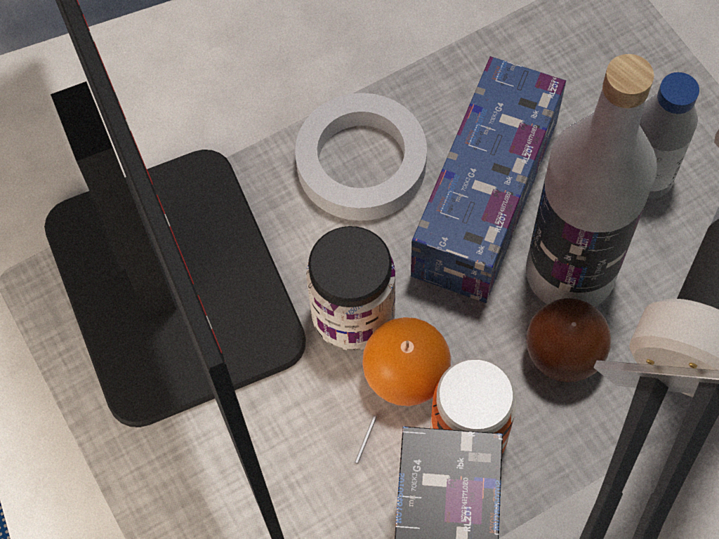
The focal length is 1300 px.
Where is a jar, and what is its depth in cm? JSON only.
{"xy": [350, 286], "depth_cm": 98.3}
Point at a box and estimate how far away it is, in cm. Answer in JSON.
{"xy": [486, 179], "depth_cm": 105.5}
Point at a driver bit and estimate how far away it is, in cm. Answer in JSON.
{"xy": [366, 439], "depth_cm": 103.8}
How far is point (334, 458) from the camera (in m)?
1.035
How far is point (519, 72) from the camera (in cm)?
109.6
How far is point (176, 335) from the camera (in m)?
1.071
